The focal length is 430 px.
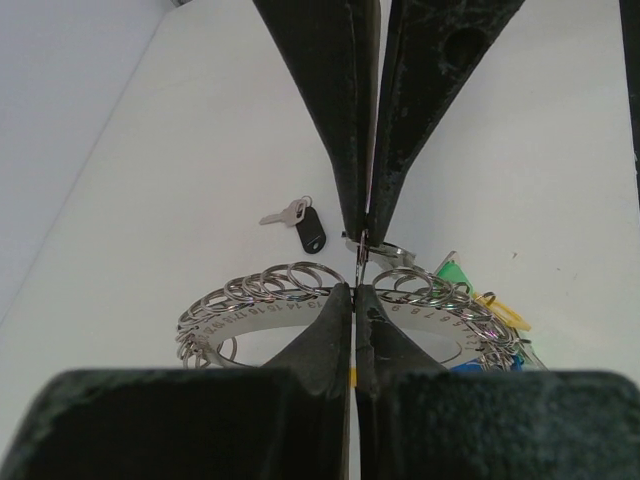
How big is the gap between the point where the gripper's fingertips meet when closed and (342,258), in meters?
0.183

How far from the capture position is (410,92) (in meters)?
0.088

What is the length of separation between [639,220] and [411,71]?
218 mm

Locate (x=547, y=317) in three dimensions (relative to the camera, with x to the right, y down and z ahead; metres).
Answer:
(0.129, 0.044, 0.232)

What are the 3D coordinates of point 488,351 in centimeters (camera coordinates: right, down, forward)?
(6.6, 4.4, 16.3)

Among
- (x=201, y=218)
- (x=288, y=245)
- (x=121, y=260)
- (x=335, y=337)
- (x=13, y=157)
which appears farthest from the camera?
(x=13, y=157)

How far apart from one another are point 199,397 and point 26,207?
2.270 feet

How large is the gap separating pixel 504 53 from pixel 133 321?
0.415 meters

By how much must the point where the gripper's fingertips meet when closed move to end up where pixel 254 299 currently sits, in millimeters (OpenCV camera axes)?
(-35, 3, 6)

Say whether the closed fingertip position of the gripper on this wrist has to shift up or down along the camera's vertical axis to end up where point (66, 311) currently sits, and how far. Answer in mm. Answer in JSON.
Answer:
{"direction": "down", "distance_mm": 62}

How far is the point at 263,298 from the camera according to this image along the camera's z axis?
15.4 cm

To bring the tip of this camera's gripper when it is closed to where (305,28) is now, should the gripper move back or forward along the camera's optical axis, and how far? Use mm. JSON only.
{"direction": "back", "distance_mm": 68}

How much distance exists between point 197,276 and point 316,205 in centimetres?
13.5

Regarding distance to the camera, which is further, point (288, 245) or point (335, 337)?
point (288, 245)

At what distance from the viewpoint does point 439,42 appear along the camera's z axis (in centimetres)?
7.7

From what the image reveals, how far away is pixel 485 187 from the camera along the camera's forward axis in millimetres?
291

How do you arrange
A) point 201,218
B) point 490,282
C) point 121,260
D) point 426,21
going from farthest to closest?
1. point 121,260
2. point 201,218
3. point 490,282
4. point 426,21

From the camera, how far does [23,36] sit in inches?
24.39

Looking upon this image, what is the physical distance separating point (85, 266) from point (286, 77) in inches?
12.71

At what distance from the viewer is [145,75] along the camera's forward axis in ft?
2.345

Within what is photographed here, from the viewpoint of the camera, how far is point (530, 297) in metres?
0.242

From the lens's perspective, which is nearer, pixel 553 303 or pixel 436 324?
pixel 436 324

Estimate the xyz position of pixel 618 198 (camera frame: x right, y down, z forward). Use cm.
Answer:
(17.6, -2.5, 23.8)

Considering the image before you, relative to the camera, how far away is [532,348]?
0.229 meters

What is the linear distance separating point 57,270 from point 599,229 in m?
0.589

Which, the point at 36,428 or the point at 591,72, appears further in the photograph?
the point at 591,72

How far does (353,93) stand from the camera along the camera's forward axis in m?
0.092
